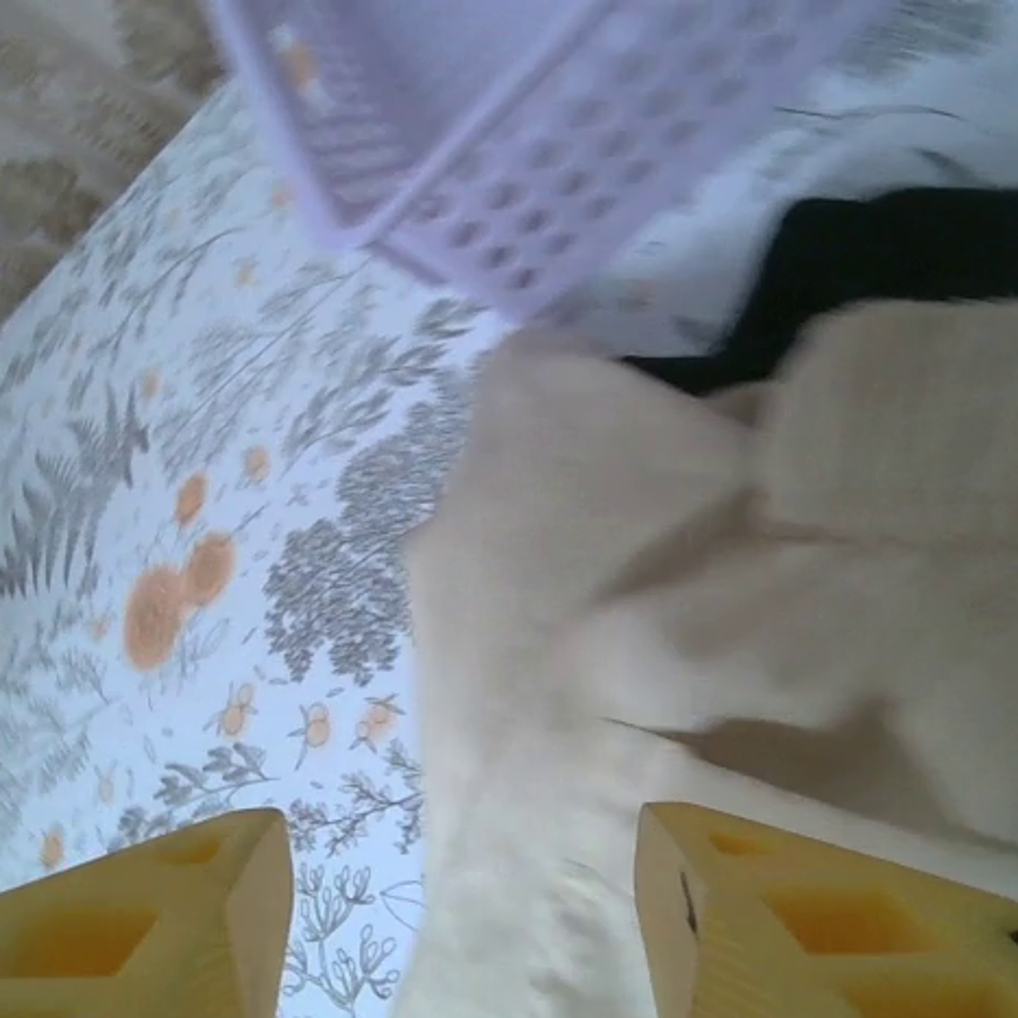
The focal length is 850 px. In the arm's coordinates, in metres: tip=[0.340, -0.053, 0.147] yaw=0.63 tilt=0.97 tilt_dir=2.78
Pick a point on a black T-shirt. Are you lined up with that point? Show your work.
Black T-shirt: pixel (968, 251)
Where the gripper would land if it went straight down: (829, 817)
Gap right in the image ≈ 0.053 m
Gap up in the image ≈ 0.119 m
Image right, in the arm's axes = (cos(yaw), sin(yaw)) = (cos(0.63), sin(0.63)) = (0.808, 0.589)
Image up, in the arm's axes = (-sin(yaw), cos(yaw)) = (-0.589, 0.808)
Move = gap right * image right + gap up * image up = 0.053 * (0.808, 0.589) + 0.119 * (-0.589, 0.808) = (-0.027, 0.127) m
New position = tip + move = (0.340, -0.053) + (-0.027, 0.127) = (0.313, 0.074) m
Distance to move = sqrt((-0.027)^2 + 0.127^2) = 0.130 m
Lined up (within 0.02 m)? 0.130 >= 0.02, so no
